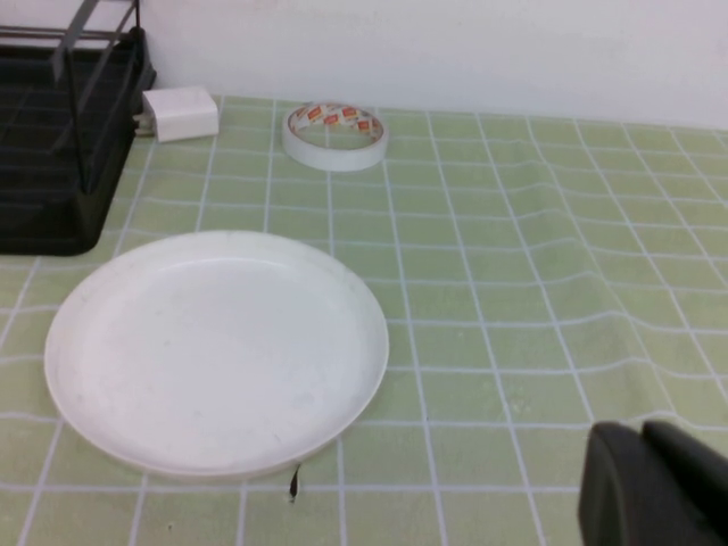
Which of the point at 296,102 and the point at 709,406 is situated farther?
the point at 296,102

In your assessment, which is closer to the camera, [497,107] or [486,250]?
[486,250]

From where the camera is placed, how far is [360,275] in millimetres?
491

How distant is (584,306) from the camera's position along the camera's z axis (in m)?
0.487

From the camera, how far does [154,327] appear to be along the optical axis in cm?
43.0

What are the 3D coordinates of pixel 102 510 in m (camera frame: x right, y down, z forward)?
(-0.125, 0.107, 0.337)

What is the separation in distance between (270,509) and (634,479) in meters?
0.278

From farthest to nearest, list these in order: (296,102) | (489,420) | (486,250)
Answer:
(296,102) → (486,250) → (489,420)

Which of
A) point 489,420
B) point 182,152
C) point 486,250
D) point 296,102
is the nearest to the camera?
point 489,420

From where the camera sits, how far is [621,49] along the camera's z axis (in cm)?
68.9

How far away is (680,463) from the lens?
99 mm

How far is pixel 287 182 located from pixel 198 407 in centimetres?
24.0

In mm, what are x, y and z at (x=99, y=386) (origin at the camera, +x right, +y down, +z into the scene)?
(-147, 55, 391)

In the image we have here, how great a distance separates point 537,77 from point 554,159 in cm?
11.2

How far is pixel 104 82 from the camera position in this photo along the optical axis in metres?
0.590

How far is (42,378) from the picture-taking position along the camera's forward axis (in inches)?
15.45

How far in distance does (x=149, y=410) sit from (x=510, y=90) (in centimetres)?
50.2

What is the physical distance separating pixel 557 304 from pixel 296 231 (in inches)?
7.80

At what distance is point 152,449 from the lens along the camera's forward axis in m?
0.365

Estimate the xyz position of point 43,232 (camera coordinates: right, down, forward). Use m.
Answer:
(-0.211, -0.037, 0.462)

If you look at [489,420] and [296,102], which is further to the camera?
[296,102]

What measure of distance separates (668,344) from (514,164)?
23.1cm

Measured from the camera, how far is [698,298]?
509mm
